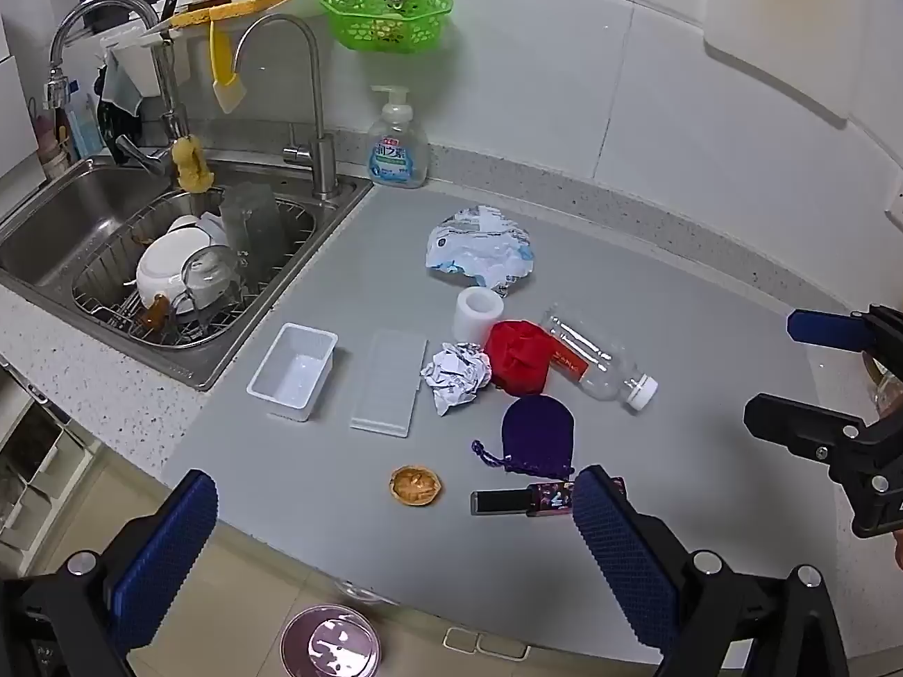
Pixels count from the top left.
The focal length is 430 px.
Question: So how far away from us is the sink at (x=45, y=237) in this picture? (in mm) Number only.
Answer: 668

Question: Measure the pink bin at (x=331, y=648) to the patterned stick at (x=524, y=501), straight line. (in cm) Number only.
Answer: 82.3

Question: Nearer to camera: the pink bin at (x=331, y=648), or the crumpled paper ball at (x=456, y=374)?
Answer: crumpled paper ball

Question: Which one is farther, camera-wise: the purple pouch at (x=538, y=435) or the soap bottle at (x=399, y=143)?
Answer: soap bottle

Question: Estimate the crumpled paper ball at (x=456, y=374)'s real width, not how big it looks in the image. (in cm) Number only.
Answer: 5.5

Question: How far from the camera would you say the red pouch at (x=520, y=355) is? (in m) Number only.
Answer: 0.339

